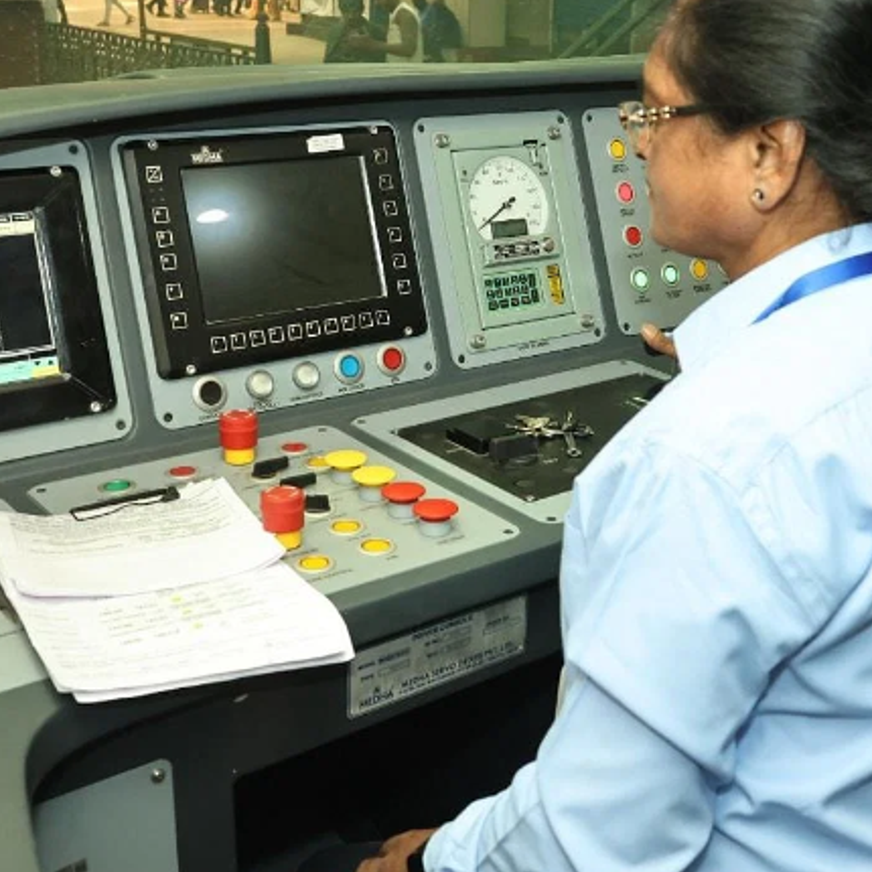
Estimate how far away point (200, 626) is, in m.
1.14
